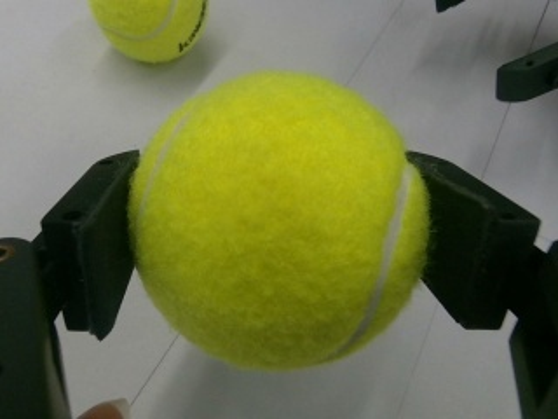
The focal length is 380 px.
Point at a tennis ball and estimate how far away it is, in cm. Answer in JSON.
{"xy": [278, 219], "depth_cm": 7.4}
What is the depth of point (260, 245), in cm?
7.4
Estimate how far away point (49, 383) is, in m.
0.049
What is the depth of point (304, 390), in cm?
15.0
